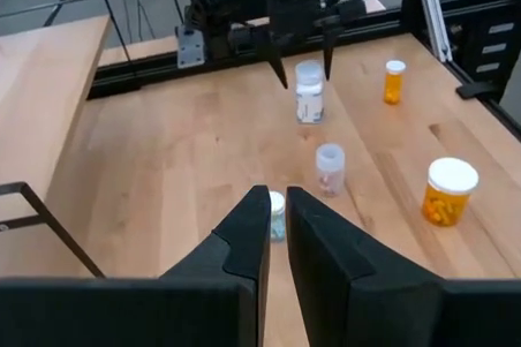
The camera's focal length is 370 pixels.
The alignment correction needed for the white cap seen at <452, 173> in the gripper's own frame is 7.9 inches to the right and 3.9 inches down.
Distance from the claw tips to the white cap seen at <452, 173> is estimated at 13.0 inches.
